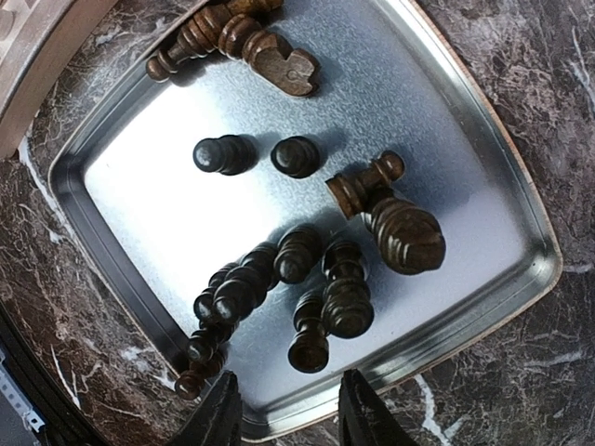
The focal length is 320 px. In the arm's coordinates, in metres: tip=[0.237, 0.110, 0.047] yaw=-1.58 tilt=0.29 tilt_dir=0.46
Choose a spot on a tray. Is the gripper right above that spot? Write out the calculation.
Tray: at (160, 223)
Spot straight below the gripper: (292, 376)
Error right in the image ≈ -0.061 m
Error up in the image ≈ 0.044 m
Image right, in the arm's axes = (cos(yaw), sin(yaw)) = (cos(-1.58), sin(-1.58)) = (-0.009, -1.000)
Image up, in the arm's axes = (-sin(yaw), cos(yaw)) = (1.000, -0.009)
Move = error right × image right + error up × image up = -0.061 × (-0.009, -1.000) + 0.044 × (1.000, -0.009) = (0.045, 0.061) m
New position = tip + move = (0.237, 0.110) + (0.045, 0.061) = (0.282, 0.171) m
Length of the move = √(0.045² + 0.061²) = 0.076 m
Lined up (within 0.02 m)? 0.076 ≥ 0.02, so no
